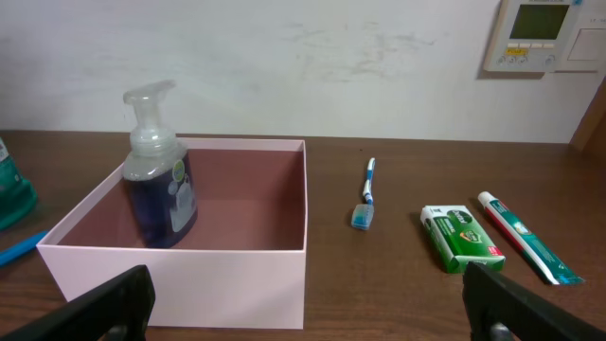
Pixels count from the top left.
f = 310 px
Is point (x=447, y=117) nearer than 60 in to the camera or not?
Yes.
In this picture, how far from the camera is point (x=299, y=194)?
16 in.
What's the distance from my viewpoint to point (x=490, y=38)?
21 in.
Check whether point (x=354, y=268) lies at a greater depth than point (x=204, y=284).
Yes.
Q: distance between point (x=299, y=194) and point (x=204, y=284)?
8 in.
